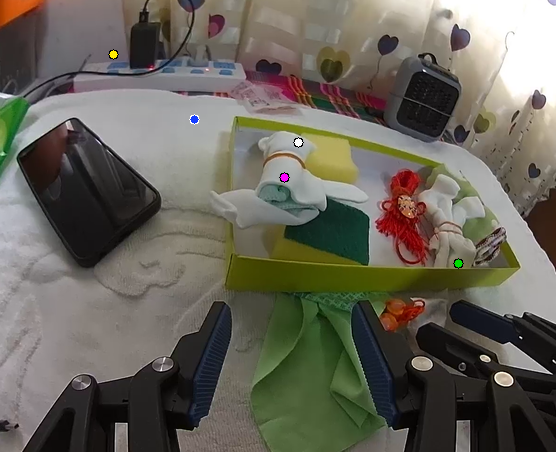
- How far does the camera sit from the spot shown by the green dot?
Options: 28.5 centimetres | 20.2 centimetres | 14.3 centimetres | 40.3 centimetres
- 20.2 centimetres
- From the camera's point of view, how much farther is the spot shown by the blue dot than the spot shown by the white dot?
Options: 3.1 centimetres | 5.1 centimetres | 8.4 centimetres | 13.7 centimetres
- 8.4 centimetres
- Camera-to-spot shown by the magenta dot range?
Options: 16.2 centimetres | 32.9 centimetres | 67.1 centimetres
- 16.2 centimetres
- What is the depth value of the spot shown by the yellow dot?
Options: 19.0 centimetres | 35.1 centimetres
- 35.1 centimetres
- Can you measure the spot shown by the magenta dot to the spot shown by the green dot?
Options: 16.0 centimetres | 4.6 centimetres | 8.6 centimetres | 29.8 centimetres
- 16.0 centimetres
